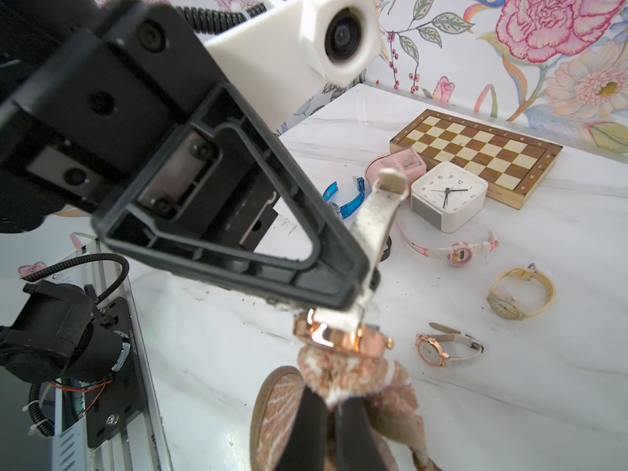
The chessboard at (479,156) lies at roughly 42cm from the camera.
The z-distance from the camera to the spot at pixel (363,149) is 55cm.
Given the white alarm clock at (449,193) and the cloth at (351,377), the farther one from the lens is the white alarm clock.
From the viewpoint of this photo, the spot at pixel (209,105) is 8cm away.
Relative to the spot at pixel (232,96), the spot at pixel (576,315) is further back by 20cm.
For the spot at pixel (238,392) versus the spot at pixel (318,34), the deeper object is the spot at pixel (238,392).
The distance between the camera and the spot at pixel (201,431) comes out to 32cm.
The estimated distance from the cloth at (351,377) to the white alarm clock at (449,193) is 37cm.
